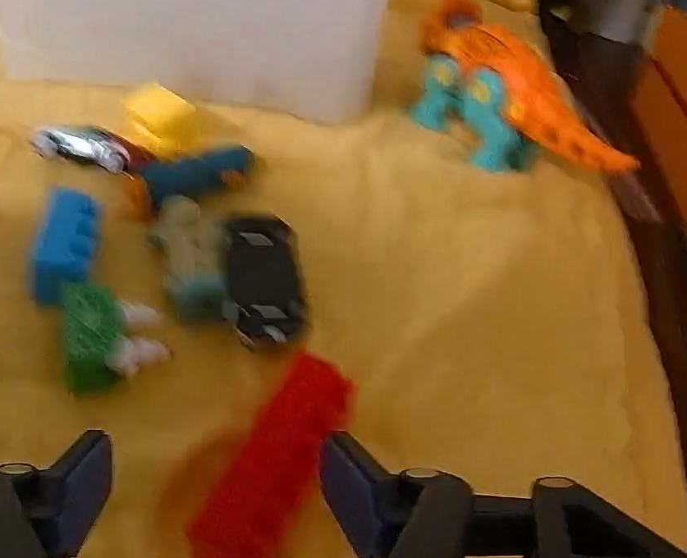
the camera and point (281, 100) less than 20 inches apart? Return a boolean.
True

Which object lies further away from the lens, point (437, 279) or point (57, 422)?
Point (437, 279)

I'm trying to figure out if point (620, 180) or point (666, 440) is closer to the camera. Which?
Point (666, 440)

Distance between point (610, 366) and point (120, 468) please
Roughly 7.6 inches

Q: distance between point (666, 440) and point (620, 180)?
Roughly 8.3 inches

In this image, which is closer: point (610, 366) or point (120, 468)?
Point (120, 468)

